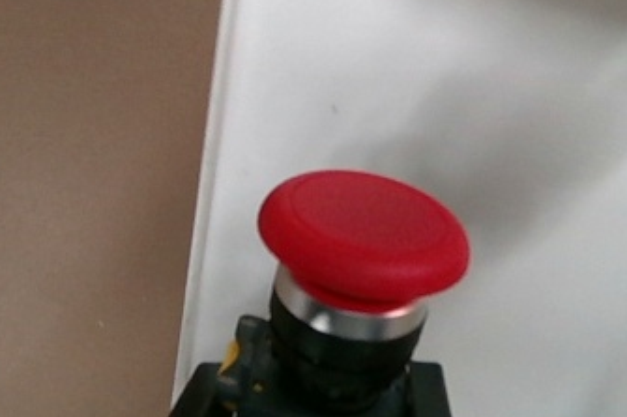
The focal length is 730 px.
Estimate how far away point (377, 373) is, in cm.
12.9
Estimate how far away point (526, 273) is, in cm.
21.3
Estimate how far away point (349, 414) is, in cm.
13.3
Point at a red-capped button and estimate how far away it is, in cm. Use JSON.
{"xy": [362, 238], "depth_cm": 12.5}
